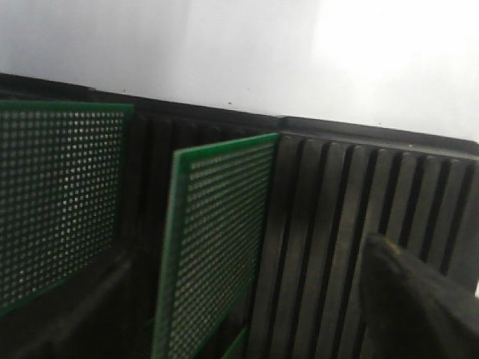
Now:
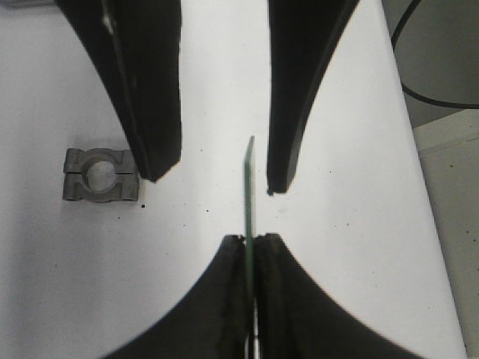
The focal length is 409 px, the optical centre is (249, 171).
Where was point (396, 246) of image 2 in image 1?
out of view
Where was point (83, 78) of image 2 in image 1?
out of view
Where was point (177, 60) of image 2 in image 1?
moved
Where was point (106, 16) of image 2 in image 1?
moved
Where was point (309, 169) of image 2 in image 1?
out of view
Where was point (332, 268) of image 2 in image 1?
out of view
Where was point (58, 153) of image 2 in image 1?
out of view
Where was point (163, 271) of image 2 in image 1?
out of view
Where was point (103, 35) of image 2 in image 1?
moved
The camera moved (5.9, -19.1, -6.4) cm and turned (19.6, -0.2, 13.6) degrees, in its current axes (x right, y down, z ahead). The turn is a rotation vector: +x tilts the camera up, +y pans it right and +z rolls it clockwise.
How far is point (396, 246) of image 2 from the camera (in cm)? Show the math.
In image 1: out of view, so can't triangulate
Depth by eye ≈ 30.6 cm
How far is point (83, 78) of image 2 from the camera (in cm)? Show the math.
In image 1: out of view, so can't triangulate
Depth by eye ≈ 34.5 cm
